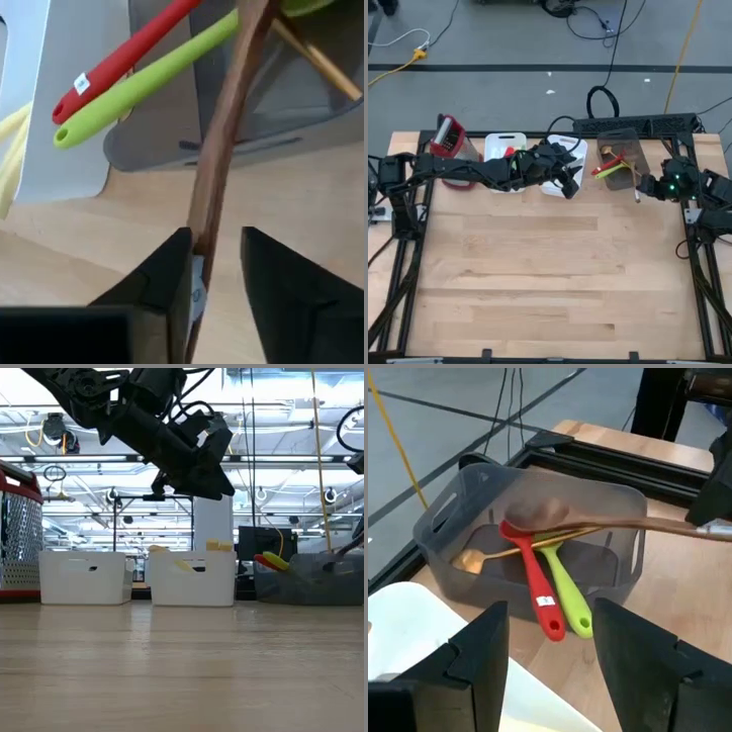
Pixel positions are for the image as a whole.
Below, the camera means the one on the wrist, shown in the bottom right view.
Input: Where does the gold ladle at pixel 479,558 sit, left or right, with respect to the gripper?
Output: left
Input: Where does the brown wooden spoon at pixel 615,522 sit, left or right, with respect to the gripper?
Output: right
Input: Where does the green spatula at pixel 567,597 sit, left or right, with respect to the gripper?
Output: right
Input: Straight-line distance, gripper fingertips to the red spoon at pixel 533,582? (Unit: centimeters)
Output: approximately 14.5 centimeters
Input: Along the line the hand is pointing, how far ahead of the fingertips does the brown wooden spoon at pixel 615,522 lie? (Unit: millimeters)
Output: approximately 184 millimeters
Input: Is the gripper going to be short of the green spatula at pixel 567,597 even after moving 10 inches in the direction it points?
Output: nope
